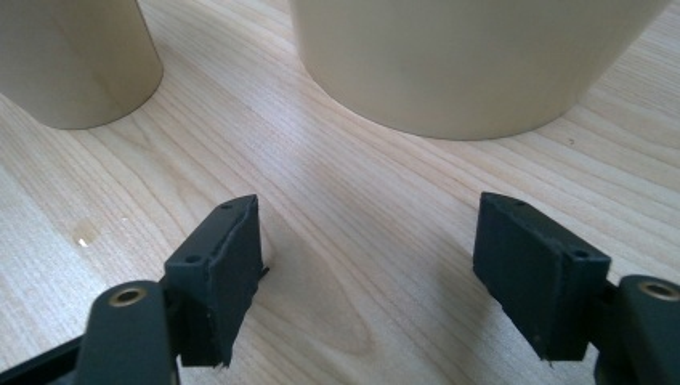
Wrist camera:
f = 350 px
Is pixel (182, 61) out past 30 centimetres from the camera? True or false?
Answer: False
